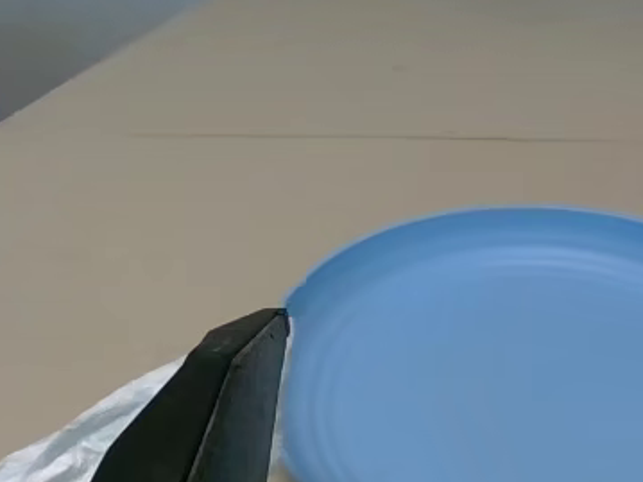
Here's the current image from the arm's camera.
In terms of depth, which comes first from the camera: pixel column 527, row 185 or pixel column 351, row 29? pixel column 527, row 185
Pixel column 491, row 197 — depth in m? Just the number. 0.363
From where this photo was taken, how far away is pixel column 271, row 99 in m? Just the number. 0.539
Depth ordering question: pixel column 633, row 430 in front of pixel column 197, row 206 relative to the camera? Yes.
